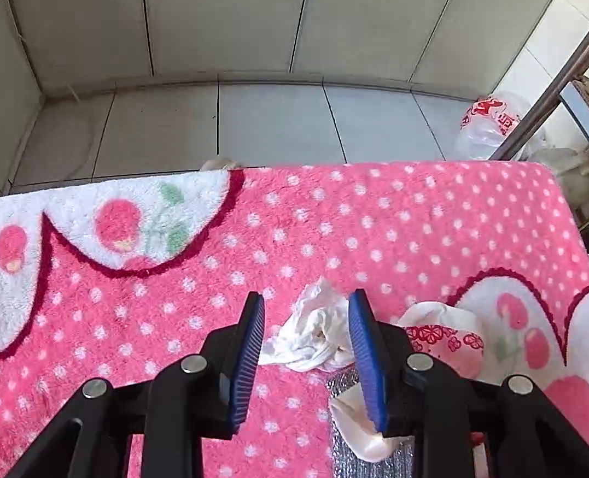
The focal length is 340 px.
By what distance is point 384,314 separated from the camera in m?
0.19

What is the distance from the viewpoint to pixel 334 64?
89.0 centimetres

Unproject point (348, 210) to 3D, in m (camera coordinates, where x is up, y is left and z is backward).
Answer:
(0.018, -0.034, -0.208)

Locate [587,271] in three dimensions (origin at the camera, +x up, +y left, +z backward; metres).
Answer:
(-0.034, -0.254, -0.211)

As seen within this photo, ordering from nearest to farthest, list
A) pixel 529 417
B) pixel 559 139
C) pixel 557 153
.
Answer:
pixel 529 417 → pixel 557 153 → pixel 559 139

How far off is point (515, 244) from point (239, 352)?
0.23 metres

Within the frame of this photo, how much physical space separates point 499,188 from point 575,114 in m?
0.39

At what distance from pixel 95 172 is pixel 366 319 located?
0.87m

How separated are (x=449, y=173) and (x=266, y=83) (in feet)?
2.83

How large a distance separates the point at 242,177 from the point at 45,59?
92.6 cm

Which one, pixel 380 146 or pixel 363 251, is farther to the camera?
pixel 380 146

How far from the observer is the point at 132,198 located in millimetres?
183

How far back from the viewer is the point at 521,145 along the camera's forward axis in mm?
552

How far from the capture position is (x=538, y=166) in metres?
0.26

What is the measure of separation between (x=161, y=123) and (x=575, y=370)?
0.98 meters

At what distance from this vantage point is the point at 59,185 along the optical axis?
717 mm

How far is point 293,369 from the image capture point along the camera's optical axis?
16.2 cm

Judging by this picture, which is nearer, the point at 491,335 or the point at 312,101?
the point at 491,335

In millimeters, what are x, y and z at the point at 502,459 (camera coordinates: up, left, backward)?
(-47, -42, -49)

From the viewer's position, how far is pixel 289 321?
16.0cm

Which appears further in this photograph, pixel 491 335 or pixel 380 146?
pixel 380 146

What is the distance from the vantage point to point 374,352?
0.279ft

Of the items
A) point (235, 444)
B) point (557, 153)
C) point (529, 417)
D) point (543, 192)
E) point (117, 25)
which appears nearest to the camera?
point (529, 417)
